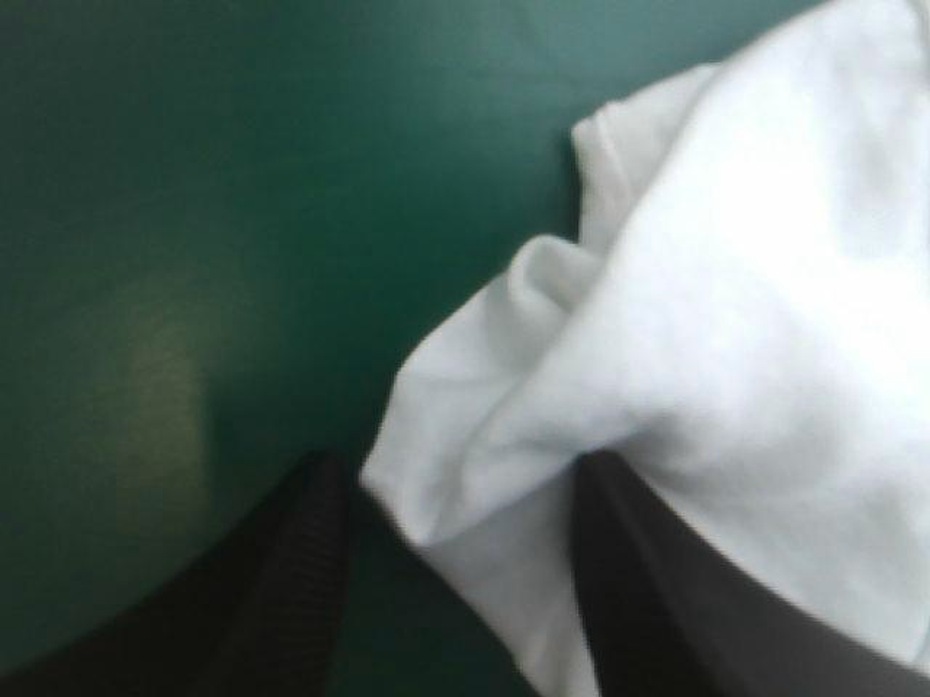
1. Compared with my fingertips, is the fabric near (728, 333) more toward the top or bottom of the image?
Top.
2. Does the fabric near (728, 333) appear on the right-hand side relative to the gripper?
Yes.
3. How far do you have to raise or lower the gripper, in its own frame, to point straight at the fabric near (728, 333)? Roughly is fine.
0.03 m up.
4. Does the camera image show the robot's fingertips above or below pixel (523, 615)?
Above.
